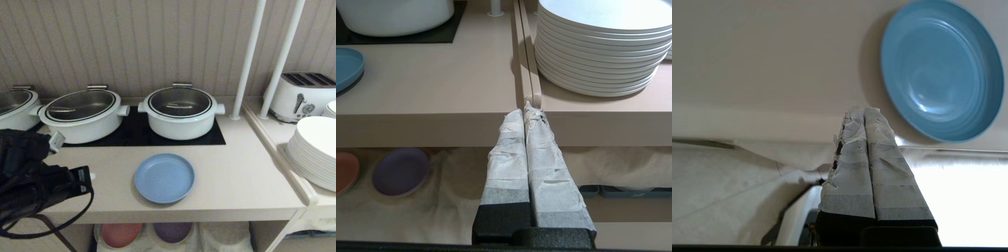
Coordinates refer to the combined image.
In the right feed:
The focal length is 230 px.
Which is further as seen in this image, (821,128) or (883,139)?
(821,128)

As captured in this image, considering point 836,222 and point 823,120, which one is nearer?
point 836,222

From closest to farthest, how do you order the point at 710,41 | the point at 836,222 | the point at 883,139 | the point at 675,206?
1. the point at 836,222
2. the point at 883,139
3. the point at 710,41
4. the point at 675,206

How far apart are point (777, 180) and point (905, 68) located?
0.876 meters

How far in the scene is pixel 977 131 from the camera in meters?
0.297

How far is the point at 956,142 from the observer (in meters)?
0.285

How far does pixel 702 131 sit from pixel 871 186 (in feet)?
0.662

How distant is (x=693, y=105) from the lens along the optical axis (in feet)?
0.728

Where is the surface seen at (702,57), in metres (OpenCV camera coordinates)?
(-0.137, -0.068, 0.228)

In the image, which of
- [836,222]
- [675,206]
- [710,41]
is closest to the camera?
[836,222]

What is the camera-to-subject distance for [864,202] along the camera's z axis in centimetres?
7.5

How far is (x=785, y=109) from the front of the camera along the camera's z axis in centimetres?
24.7

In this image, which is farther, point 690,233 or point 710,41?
point 690,233

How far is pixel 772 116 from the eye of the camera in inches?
9.53

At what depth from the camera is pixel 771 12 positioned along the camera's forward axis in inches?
9.99

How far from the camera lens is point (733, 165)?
977mm

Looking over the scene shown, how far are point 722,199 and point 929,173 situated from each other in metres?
0.991

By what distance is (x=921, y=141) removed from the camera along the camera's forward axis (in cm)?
29.4

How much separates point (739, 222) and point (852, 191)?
3.465 feet

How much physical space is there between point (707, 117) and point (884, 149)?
0.196m

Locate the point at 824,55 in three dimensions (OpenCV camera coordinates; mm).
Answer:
(-18, -82, 267)

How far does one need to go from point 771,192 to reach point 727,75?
873mm

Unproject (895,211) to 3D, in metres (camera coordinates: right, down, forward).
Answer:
(0.018, 0.028, 0.073)
